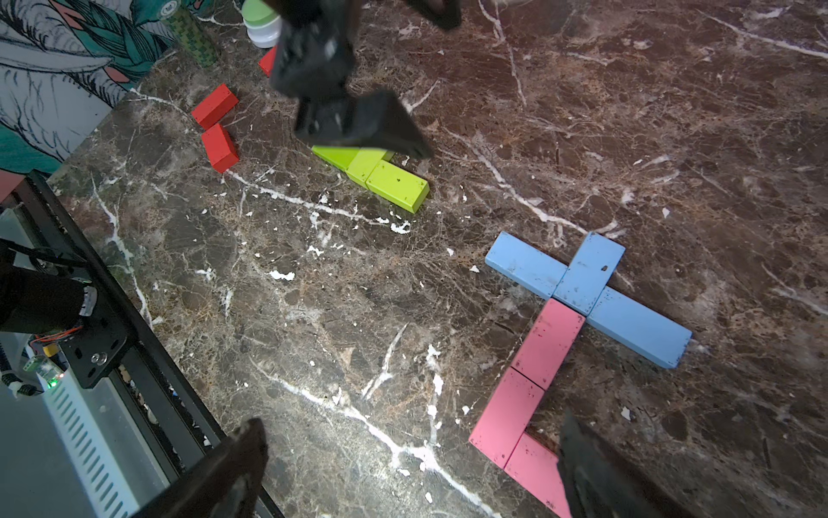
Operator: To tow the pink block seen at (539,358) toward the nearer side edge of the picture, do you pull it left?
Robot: no
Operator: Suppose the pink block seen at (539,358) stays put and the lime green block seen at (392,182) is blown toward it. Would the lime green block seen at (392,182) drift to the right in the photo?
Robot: yes
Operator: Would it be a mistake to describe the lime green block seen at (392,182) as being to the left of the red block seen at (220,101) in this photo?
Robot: yes
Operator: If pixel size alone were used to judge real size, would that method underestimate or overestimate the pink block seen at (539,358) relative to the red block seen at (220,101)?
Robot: overestimate
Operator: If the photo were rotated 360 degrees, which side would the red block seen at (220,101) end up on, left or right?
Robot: left
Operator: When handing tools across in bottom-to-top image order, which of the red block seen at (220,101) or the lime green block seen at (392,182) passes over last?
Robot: the red block
